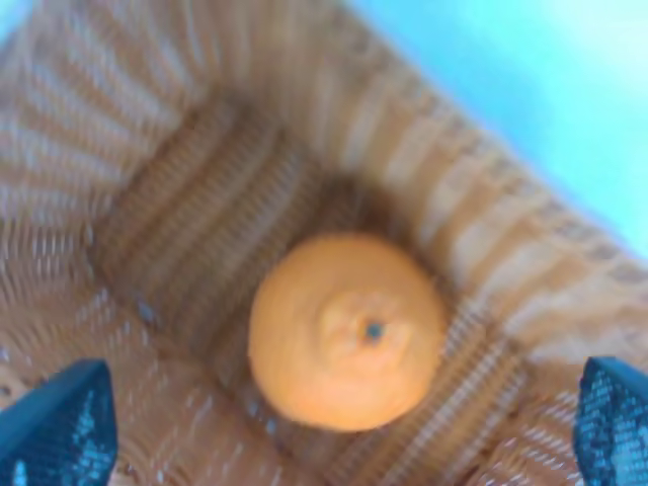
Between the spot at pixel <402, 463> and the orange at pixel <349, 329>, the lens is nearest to the orange at pixel <349, 329>.
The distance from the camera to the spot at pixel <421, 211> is 288 mm.
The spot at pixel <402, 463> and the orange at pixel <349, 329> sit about 98 mm from each other.
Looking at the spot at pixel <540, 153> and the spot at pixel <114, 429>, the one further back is the spot at pixel <540, 153>.
